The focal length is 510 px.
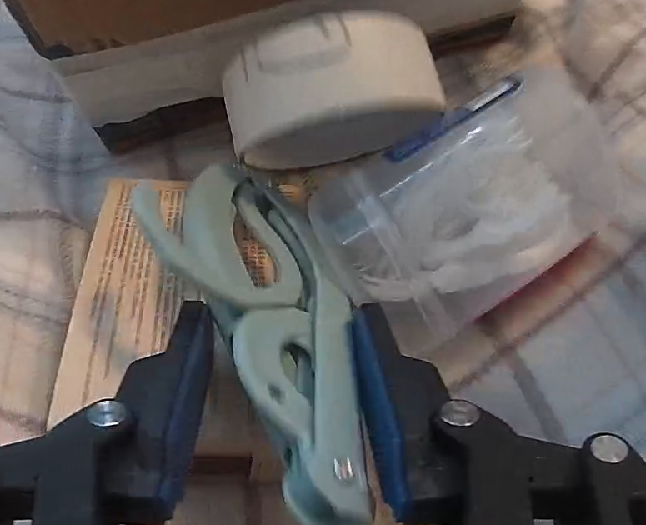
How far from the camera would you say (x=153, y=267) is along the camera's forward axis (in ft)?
0.496

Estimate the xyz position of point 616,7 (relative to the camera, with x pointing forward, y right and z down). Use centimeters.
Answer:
(21.2, 15.8, -12.5)

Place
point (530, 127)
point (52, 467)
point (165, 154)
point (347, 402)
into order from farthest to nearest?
1. point (165, 154)
2. point (530, 127)
3. point (347, 402)
4. point (52, 467)

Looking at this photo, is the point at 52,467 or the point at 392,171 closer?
the point at 52,467

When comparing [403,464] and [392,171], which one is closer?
[403,464]

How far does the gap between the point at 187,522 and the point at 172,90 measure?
0.155 metres

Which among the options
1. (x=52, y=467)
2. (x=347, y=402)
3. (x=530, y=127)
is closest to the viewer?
(x=52, y=467)

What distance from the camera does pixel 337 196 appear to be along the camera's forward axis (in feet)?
0.513

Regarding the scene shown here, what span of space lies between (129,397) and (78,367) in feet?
0.165

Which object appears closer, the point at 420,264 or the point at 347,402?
the point at 347,402

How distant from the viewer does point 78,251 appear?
0.181 meters

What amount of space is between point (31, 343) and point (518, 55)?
244 millimetres

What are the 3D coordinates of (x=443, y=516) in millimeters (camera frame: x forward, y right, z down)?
(71, 19, 40)

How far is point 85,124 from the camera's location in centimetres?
22.4

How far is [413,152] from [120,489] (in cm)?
12.4

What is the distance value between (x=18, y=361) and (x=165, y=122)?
118 mm

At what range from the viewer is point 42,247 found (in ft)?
0.583

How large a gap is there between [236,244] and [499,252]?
79mm

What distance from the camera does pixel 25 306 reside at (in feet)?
0.521

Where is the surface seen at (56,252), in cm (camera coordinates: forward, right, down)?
(17.8, -10.2, -0.2)

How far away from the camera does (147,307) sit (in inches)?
5.54

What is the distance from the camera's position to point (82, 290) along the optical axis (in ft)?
0.467

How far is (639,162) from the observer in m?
0.161
